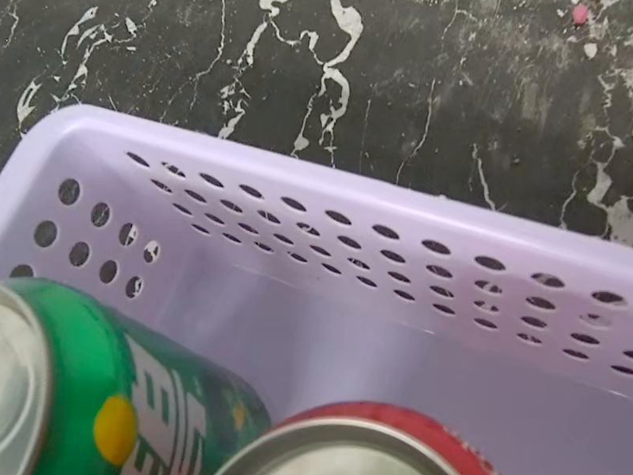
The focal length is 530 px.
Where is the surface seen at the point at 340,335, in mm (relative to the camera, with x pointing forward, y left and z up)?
(209, -10, -36)

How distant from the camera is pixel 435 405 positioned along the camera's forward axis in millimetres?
188

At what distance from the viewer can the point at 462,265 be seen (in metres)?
0.145

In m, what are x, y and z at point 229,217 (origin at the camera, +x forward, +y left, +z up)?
(0.196, 0.030, 0.006)

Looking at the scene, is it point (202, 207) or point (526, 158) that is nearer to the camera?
point (202, 207)

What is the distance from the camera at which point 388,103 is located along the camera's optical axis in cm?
25.2

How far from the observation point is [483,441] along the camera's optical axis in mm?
179

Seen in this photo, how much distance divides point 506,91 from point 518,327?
0.376ft

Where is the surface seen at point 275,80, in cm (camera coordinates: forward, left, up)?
(27.6, 1.9, 7.2)

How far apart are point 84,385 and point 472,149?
0.584 feet

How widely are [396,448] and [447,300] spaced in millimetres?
99

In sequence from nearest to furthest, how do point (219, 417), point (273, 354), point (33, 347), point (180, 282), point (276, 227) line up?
1. point (33, 347)
2. point (219, 417)
3. point (276, 227)
4. point (273, 354)
5. point (180, 282)

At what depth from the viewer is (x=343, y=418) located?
3.34 inches

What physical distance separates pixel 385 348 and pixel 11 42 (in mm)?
292

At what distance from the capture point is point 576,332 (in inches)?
5.87

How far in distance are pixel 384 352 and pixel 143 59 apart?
207 millimetres

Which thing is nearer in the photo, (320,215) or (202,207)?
(320,215)

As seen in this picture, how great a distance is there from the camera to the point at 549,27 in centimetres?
24.3

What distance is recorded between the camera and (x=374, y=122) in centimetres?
25.0

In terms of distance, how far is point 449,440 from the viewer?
3.25 inches

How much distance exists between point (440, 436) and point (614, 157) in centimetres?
17.4

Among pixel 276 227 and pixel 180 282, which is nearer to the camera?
pixel 276 227

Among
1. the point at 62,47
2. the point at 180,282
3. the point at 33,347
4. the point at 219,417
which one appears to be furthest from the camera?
the point at 62,47
